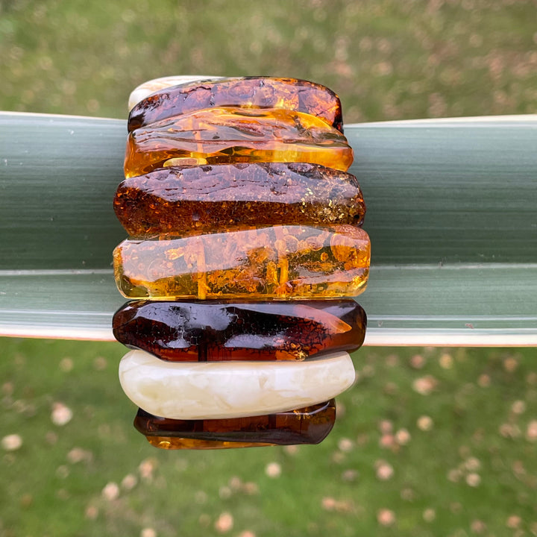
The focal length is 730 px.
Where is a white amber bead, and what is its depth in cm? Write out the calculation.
Location: (231, 384)
Edge pixels: (121, 386), (352, 382)
Apparent size = sqrt((352 - 121)^2 + (386 - 382)^2) = 231 px
Real size: about 3.9 cm
Depth = focal length * real size / apparent size = 730 * 3.9 / 231 = 12.3 cm
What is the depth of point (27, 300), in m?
0.133
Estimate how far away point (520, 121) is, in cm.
13.8
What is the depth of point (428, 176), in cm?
13.5
